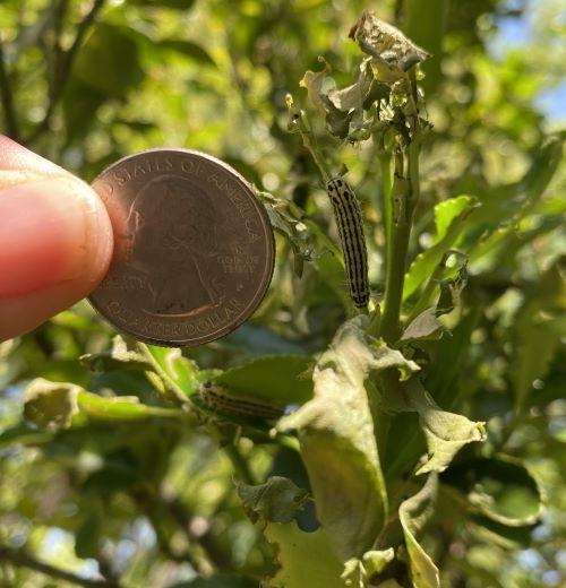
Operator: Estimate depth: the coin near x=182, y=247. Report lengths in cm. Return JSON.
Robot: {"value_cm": 17.8}
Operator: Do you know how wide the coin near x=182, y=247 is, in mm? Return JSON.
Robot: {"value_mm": 26}
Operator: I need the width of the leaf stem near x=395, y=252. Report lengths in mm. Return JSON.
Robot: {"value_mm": 2}
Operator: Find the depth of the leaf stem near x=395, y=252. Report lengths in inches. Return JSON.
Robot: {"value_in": 6.6}
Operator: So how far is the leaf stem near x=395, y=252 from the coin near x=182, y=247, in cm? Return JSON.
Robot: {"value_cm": 2.9}
